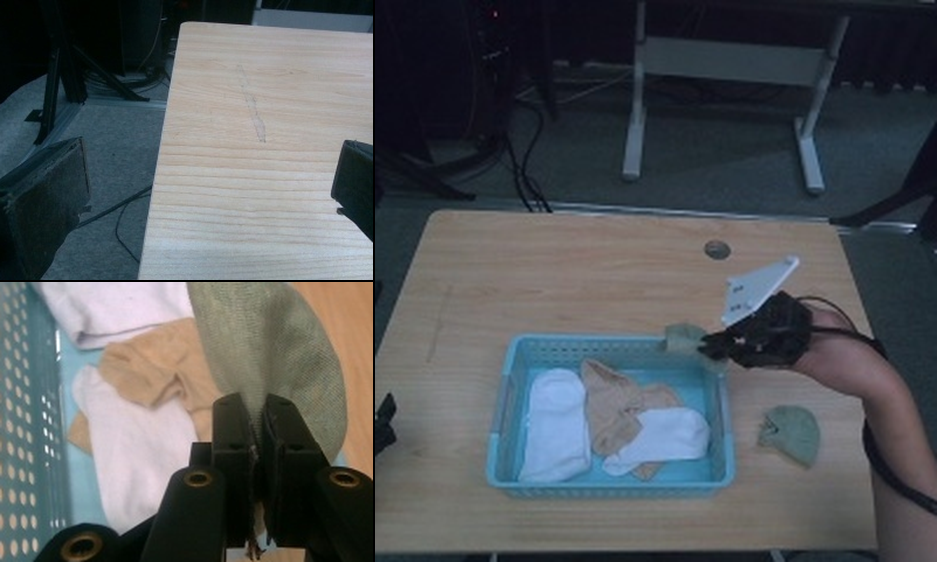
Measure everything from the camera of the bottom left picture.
**Which of these two is further from the camera: point [307, 429], point [154, 389]? Use a full sentence.**
Of point [307, 429] and point [154, 389], the more distant from the viewpoint is point [154, 389].

**What depth does the camera see the basket near [15, 415] at? Use a full sentence.**
In camera coordinates, the basket near [15, 415] has a depth of 9.8 inches.

**How far is point [92, 363] from me, looking through this camera? Use a full sentence.**
The estimated depth of point [92, 363] from the camera is 12.0 inches.

**How far does the camera sit from point [254, 303]? Use a full sentence.**
As far as I can tell, point [254, 303] is 4.5 inches from the camera.

**what is distance of point [138, 378] to the camera
Use a full sentence.**
The distance from the camera to point [138, 378] comes out to 11.1 inches.

**i need the depth for point [230, 433]
Tell me briefly.**
Point [230, 433] lies at roughly 3.4 inches from the camera.

